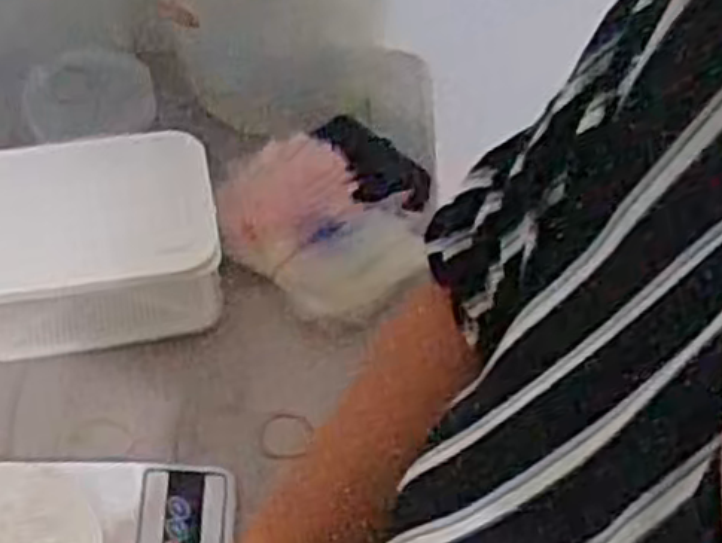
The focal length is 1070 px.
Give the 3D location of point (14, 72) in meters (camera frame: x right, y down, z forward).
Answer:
(-0.262, -0.151, 0.803)

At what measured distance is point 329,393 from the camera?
0.771 m

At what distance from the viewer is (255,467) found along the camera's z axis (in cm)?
74.4

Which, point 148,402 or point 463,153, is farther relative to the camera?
point 463,153

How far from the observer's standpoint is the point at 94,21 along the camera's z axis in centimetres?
80.1

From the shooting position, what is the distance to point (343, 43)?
886mm

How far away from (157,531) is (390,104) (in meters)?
0.421

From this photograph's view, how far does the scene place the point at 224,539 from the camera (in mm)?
679

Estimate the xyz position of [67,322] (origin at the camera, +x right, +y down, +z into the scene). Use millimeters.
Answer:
(-214, 37, 772)

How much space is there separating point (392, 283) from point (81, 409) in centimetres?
24.6

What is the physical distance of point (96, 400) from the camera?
2.513 ft

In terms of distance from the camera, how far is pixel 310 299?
2.591 ft

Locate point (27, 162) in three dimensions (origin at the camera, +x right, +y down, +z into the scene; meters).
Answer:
(-0.241, -0.079, 0.766)

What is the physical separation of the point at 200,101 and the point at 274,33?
0.082m

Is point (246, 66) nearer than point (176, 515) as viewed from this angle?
No

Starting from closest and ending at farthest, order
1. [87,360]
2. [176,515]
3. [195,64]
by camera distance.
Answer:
1. [176,515]
2. [87,360]
3. [195,64]

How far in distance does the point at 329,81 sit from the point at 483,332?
0.459m

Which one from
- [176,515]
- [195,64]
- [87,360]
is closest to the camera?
[176,515]

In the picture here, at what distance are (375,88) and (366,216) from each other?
14.3cm

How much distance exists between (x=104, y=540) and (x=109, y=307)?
0.573 feet

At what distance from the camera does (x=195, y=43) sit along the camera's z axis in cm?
84.3

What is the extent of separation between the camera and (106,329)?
780 millimetres

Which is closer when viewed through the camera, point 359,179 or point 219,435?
point 219,435
